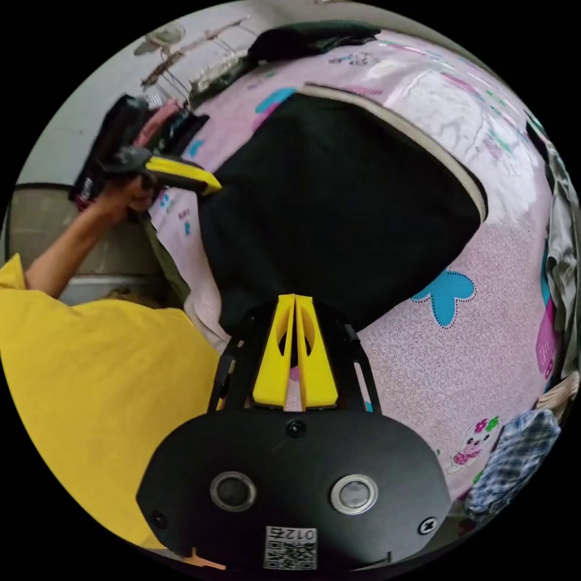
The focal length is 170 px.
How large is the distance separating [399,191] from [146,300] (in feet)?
6.44

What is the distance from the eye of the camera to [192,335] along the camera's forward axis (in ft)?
0.79

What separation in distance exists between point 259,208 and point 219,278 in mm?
96

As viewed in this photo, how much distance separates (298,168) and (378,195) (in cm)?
8.7

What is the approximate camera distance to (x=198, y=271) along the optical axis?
26.5 centimetres

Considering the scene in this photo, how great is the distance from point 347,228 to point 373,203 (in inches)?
1.41

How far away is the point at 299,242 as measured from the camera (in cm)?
17.1

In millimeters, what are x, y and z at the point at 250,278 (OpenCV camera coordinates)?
(-47, -19, 189)

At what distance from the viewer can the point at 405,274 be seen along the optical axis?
0.458 ft

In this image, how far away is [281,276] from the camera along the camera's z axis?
185mm

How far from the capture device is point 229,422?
0.04 metres

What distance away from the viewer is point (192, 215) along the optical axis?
0.29 metres

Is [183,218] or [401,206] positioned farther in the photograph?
[183,218]

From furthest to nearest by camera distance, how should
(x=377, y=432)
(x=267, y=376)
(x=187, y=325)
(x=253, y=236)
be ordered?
(x=187, y=325) > (x=253, y=236) > (x=267, y=376) > (x=377, y=432)

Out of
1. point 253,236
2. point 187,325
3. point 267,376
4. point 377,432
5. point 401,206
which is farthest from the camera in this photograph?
point 187,325

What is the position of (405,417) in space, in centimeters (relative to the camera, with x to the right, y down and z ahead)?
(13.5, 14.4, 14.2)

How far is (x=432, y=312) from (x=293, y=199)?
18.8 cm

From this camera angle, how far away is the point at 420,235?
0.13 metres

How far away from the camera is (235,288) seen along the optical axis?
198 mm

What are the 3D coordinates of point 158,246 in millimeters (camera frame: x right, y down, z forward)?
(-344, -127, 348)

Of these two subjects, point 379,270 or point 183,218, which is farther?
point 183,218

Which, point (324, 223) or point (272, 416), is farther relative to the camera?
point (324, 223)

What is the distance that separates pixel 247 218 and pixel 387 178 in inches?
6.09
